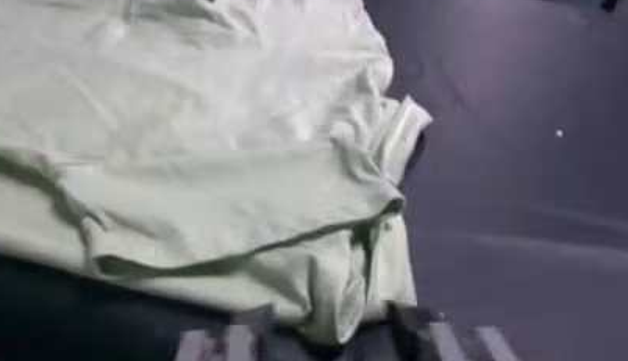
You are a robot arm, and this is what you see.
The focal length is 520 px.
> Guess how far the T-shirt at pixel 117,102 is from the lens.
It's about 383 mm away.
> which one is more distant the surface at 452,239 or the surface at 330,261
The surface at 452,239.
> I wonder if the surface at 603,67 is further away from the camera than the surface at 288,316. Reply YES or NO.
YES.
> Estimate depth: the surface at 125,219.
About 282 mm.
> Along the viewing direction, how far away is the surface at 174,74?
Approximately 420 mm.
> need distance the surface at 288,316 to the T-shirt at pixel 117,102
Around 221 mm.
